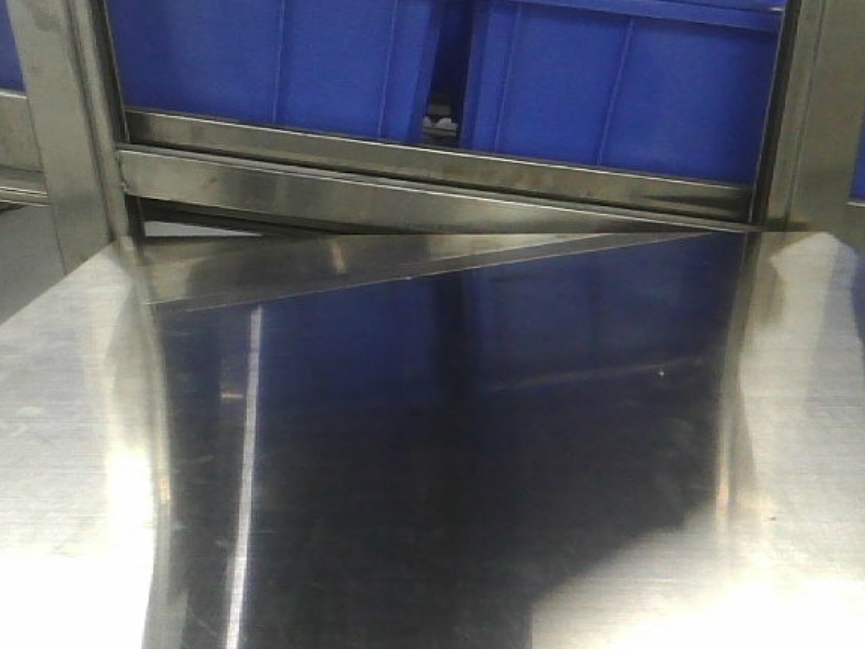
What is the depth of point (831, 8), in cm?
58.4
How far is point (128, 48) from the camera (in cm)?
69.4
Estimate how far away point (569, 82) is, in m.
0.69
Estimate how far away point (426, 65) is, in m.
0.70
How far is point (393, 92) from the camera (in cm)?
69.5
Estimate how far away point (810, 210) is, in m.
0.65
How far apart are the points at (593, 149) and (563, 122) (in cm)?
3.9
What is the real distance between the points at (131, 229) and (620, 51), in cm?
48.2
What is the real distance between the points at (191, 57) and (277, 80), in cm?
8.3
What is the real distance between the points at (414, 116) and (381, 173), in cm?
7.4
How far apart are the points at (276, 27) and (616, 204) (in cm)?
35.2
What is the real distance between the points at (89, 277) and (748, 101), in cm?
62.9
